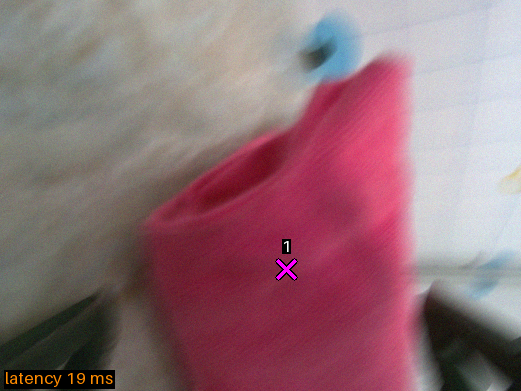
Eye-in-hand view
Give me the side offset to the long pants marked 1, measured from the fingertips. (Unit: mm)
7 millimeters right
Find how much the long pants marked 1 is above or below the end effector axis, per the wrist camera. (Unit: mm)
8 millimeters up
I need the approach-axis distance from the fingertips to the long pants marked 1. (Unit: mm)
8 millimeters
